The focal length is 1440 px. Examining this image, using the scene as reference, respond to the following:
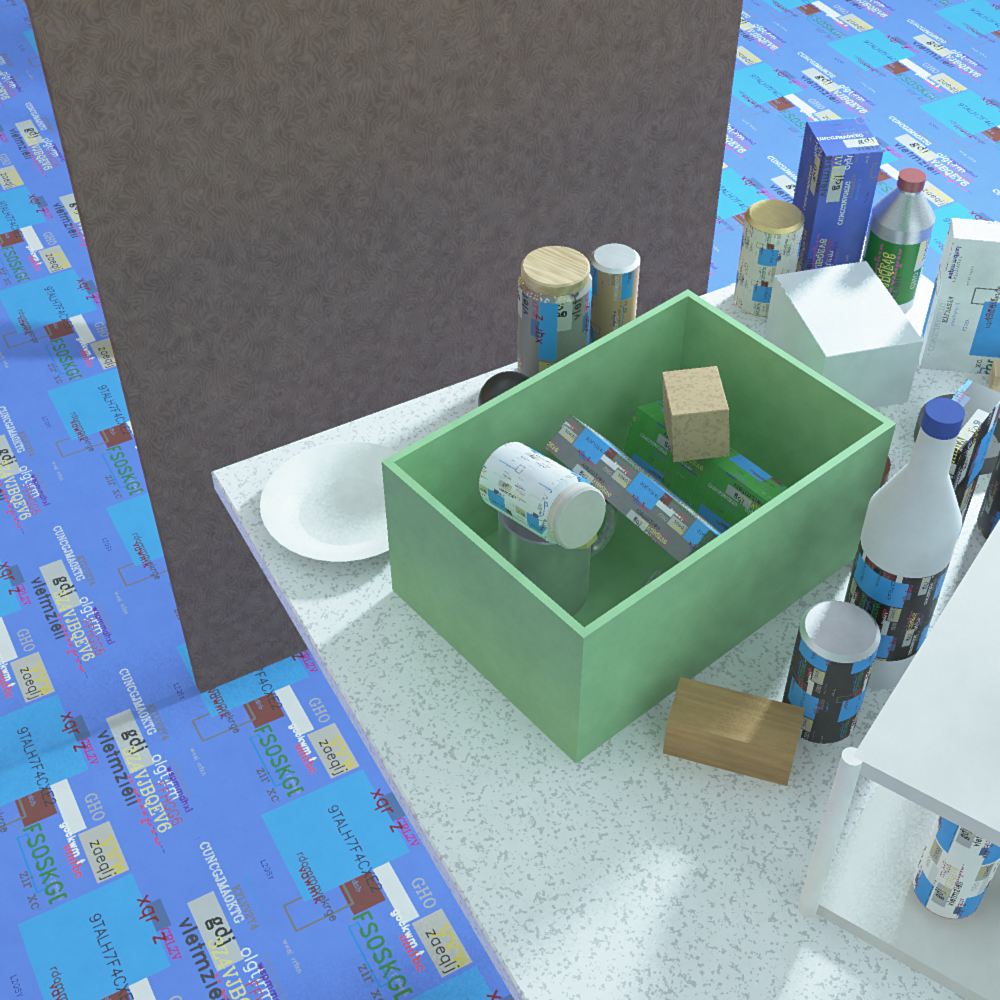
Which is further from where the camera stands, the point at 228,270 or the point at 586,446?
the point at 228,270

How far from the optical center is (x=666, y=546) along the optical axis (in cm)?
126.0

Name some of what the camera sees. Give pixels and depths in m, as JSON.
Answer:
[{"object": "can", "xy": [831, 669], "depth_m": 1.177}, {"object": "bottle", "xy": [900, 237], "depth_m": 1.598}]

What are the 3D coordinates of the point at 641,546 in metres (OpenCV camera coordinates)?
(0.139, 0.046, 1.413)

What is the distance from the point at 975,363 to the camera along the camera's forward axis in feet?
5.221

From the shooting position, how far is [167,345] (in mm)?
1768

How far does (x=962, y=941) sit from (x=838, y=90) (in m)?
2.767

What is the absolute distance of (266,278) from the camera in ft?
5.831

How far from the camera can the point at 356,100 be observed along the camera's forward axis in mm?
1679

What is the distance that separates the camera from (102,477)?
8.377 feet

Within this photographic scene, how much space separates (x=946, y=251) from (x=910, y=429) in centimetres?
19.0

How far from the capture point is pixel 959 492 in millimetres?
1325

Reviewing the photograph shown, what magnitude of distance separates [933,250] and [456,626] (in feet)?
6.794

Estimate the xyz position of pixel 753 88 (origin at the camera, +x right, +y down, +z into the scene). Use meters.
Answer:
(0.615, -0.998, 3.496)

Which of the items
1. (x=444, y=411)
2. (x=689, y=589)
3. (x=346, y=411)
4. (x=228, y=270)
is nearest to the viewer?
(x=689, y=589)

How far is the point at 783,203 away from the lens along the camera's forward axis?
1.622 metres

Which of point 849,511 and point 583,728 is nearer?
point 583,728
